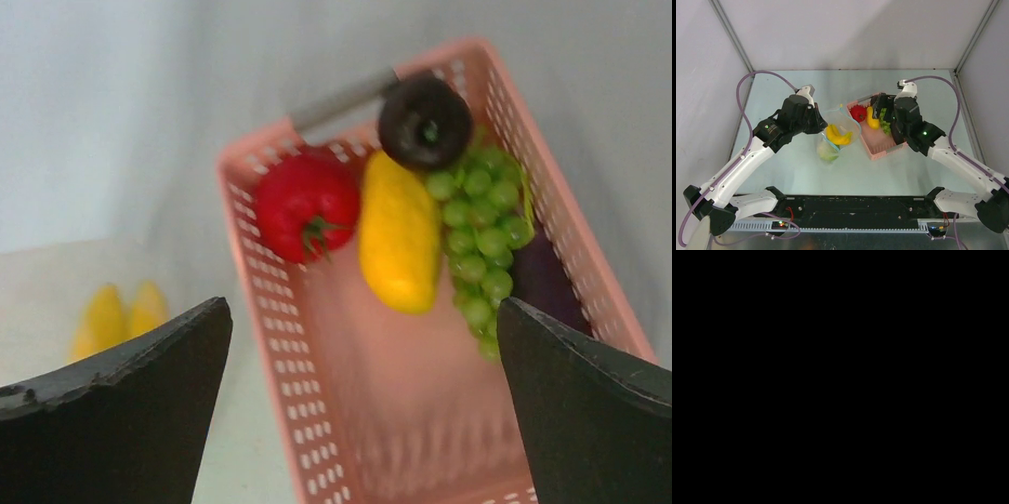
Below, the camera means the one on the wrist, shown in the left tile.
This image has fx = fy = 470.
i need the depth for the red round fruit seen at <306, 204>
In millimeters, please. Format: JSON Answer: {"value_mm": 327}
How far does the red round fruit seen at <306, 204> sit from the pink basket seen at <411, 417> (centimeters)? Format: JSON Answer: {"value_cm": 16.9}
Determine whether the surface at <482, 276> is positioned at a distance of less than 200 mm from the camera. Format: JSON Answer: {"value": false}
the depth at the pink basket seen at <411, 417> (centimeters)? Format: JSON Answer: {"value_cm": 33.0}
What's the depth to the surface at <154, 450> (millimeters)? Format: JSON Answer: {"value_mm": 98}
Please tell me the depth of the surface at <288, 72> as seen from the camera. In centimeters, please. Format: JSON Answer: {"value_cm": 44.5}
